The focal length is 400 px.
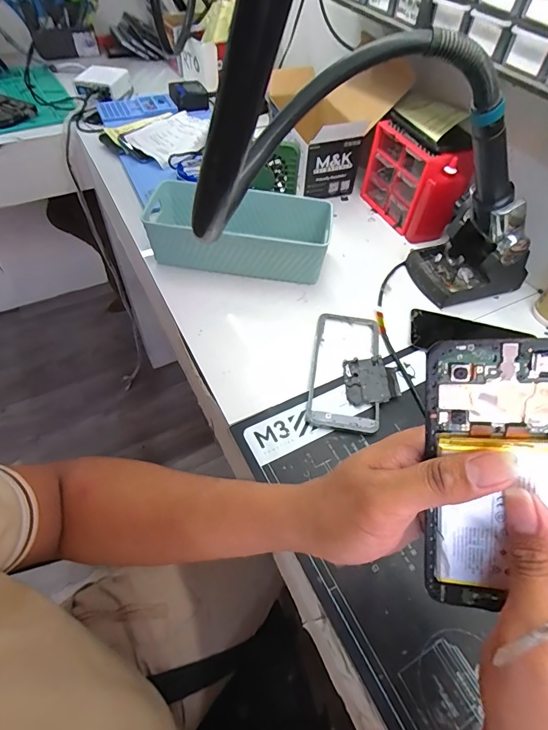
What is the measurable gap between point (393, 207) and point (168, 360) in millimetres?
935

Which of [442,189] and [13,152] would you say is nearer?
[442,189]

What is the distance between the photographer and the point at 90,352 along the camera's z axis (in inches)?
58.14

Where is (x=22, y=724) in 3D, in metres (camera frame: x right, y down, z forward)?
(-0.126, 0.180, 0.201)

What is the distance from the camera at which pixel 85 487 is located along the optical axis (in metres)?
0.33

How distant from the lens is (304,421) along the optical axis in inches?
16.47

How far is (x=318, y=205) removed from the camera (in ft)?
1.78

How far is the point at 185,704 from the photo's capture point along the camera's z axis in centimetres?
46.9

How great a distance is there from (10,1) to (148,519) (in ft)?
3.24

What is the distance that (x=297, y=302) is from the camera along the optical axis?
53.5cm

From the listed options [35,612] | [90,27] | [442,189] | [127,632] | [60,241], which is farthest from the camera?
[60,241]

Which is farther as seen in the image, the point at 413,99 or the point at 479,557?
the point at 413,99

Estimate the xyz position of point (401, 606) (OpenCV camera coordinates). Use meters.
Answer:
(0.103, 0.196, 0.324)

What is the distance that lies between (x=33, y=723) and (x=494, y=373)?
0.29 metres

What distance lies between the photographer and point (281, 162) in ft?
1.86

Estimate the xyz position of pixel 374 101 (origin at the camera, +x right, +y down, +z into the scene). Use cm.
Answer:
(16.7, -44.0, 66.1)

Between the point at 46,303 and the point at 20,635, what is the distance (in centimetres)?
141.3

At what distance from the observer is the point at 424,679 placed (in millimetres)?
297

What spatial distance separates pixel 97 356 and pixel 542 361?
151.4 centimetres

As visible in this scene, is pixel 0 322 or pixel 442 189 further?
pixel 0 322

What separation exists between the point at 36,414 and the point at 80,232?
57.7cm

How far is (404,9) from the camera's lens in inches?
18.59

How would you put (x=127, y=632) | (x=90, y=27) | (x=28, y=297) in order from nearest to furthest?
(x=127, y=632)
(x=90, y=27)
(x=28, y=297)
